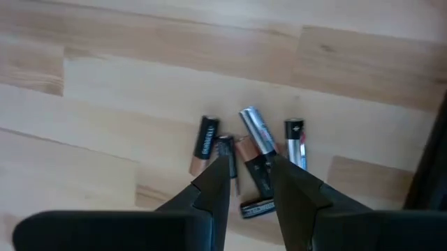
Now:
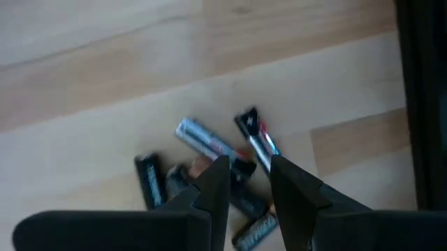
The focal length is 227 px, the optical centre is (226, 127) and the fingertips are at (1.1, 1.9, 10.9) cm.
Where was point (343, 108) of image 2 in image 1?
[367, 151]
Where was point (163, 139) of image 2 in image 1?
[226, 112]
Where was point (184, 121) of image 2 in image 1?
[249, 108]
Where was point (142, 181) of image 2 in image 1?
[200, 135]
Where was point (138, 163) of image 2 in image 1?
[204, 120]
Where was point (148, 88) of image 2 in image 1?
[233, 72]
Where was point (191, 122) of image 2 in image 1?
[254, 110]
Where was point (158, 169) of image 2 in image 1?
[215, 131]
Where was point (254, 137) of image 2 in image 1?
[292, 141]
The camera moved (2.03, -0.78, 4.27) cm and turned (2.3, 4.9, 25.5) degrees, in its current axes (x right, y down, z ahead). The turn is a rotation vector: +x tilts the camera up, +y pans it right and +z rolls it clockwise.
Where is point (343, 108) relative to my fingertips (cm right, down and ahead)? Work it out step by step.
In image 1: (367, 151)
Lens distortion: small
Corrected for the turn = (367, 151) rotated by (-2.3, -4.9, -25.5) degrees = (341, 103)
Parallax in y = 103 − 108 = -5 px, too small to triangulate
Estimated depth ≈ 13.0 cm
Right of the camera = (x − centre x) × depth / focal length = (343 − 226) × 13.0 / 227 = 6.7 cm
Down from the camera = (y − centre y) × depth / focal length = (108 − 127) × 13.0 / 227 = -1.1 cm
Offset = (right, down, depth) − fingertips = (6.7, -1.1, 13.0) − (1.1, 1.9, 10.9) = (5.6, -3.0, 2.1) cm
Between the fingers? no
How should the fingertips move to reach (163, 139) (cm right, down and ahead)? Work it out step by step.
In image 1: (226, 112)
Lens distortion: small
Corrected for the turn = (226, 112) rotated by (-2.3, -4.9, -25.5) degrees = (203, 127)
Parallax in x = 203 − 163 = 40 px
Pixels from centre = 203 − 226 = -23 px
Depth = (focal length × move right − pixels from centre × move ahead) / parallax = (227 × 2.03 − (-23) × 4.27) / 40 = (460.81 − (-98.21)) / 40 = 559.02 / 40 = 14.0 cm
Right of the camera = (x − centre x) × depth / focal length = (163 − 226) × 14.0 / 227 = -3.9 cm
Down from the camera = (y − centre y) × depth / focal length = (139 − 127) × 14.0 / 227 = 0.7 cm
Offset = (right, down, depth) − fingertips = (-3.9, 0.7, 14.0) − (1.1, 1.9, 10.9) = (-5.0, -1.2, 3.1) cm
Between the fingers? no
